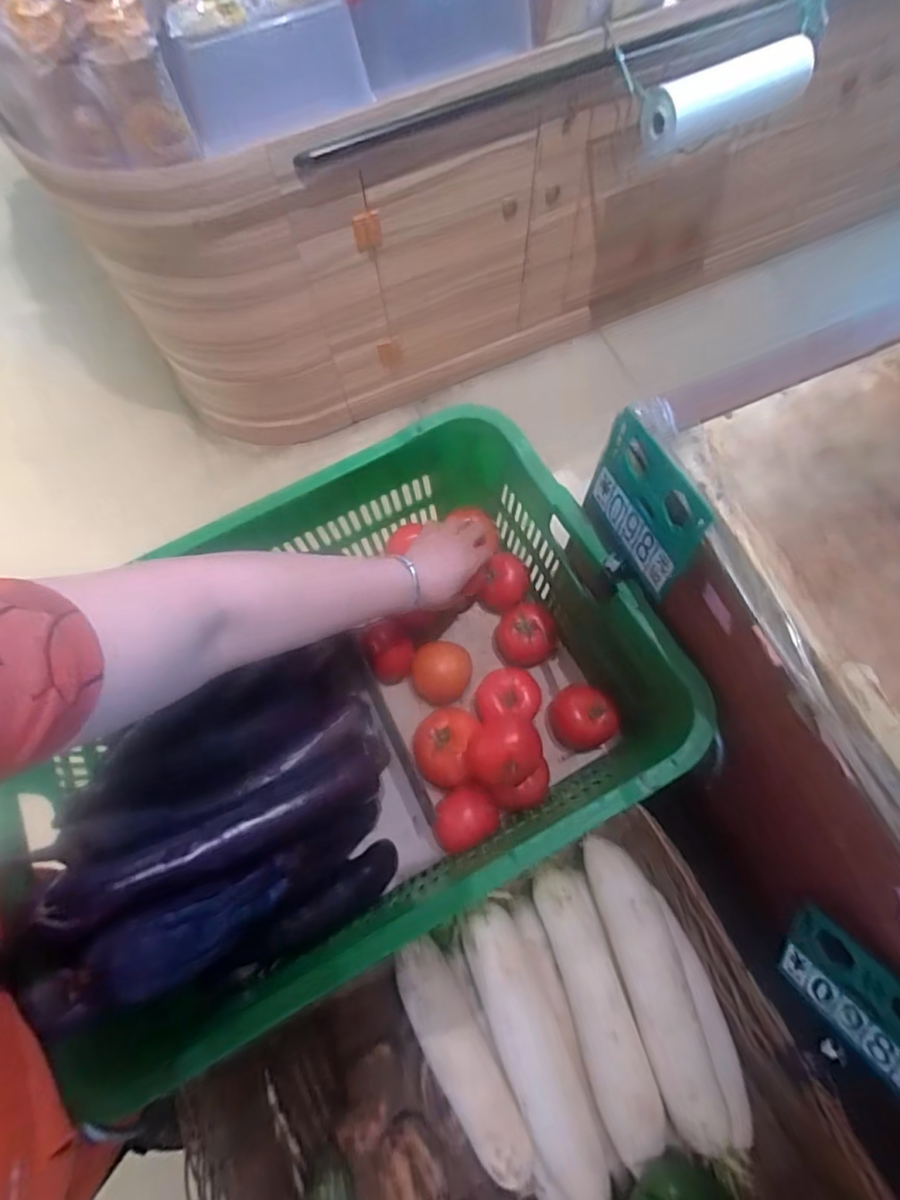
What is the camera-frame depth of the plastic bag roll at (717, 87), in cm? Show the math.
Edges: (640, 129), (814, 65)
Real span across the line of sight ~ 34.5 cm
Apparent span = sqrt((814 - 640)**2 + (129 - 65)**2) = 185 px
Focal length ~ 540 px
Depth = focal length * real span / apparent span = 540 * 34.5 / 185 = 100.7 cm
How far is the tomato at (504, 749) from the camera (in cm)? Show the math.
Edges: (466, 753), (542, 753)
Real span across the line of sight ~ 7.7 cm
Apparent span = 542 - 466 = 76 px
Depth = focal length * real span / apparent span = 540 * 7.7 / 76 = 54.7 cm
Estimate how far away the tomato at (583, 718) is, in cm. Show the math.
Edges: (547, 718), (619, 718)
Real span across the line of sight ~ 8.1 cm
Apparent span = 619 - 547 = 72 px
Depth = focal length * real span / apparent span = 540 * 8.1 / 72 = 60.8 cm
